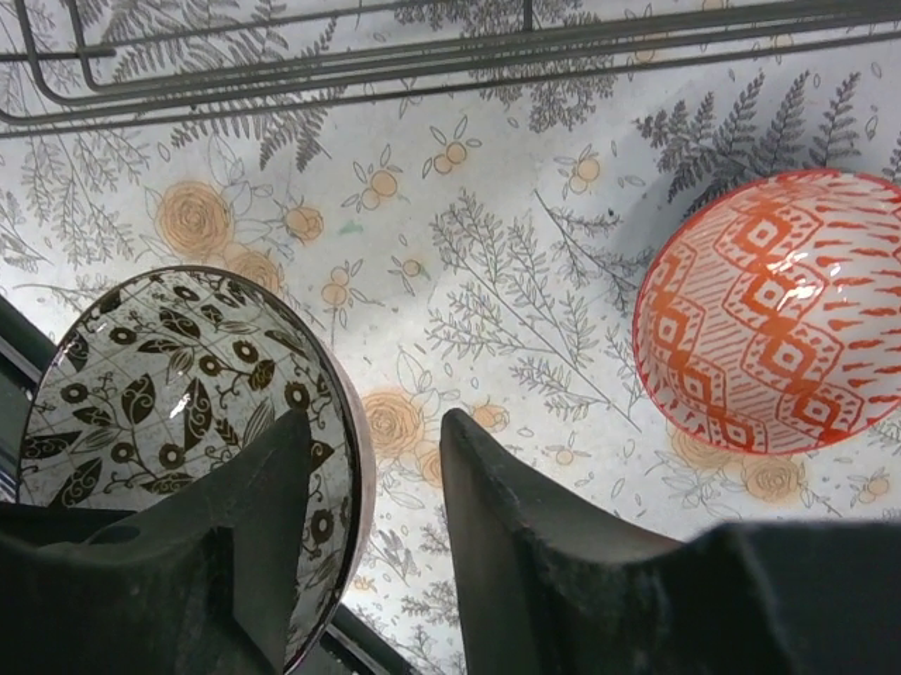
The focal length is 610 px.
**Question:** Robot, how far forward along the tool axis is the patterned bowl at (796, 312) from your fingertips, in centimetres? Format: JSON
**Answer:** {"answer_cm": 11}

**Question:** Does the end effector need a leftward or rightward shift to align with the patterned bowl at (796, 312)? Format: JSON
**Answer:** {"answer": "right"}

